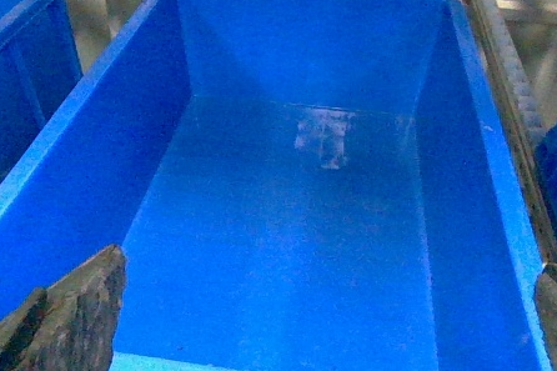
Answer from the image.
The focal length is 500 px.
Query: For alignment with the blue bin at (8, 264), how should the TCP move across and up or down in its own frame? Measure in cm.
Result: 18.5 centimeters to the left, 15.0 centimeters down
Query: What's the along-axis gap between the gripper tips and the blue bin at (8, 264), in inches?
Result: 6.5 inches
